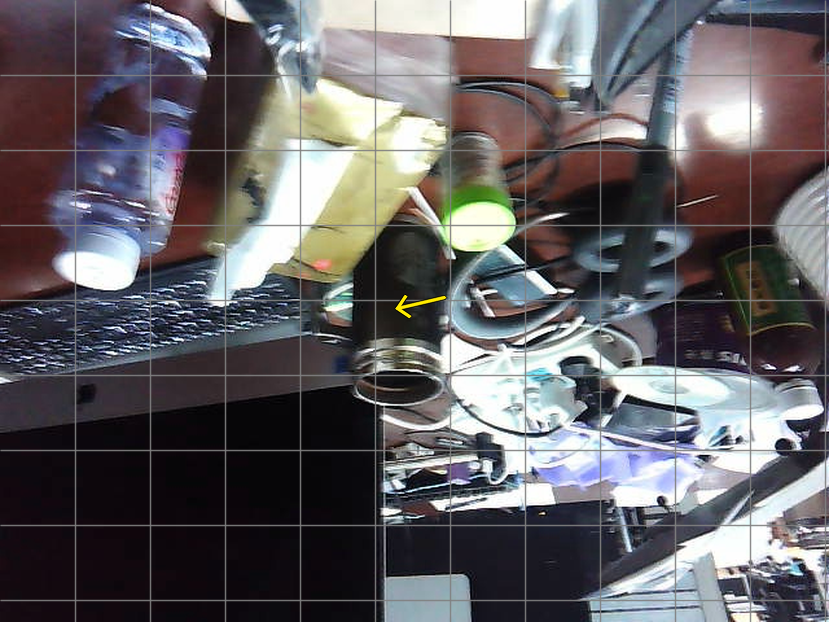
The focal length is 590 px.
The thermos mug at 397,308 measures 7.6 centimeters across.
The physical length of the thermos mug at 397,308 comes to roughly 17.1 centimeters.
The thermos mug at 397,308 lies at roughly 48.2 centimeters from the camera.
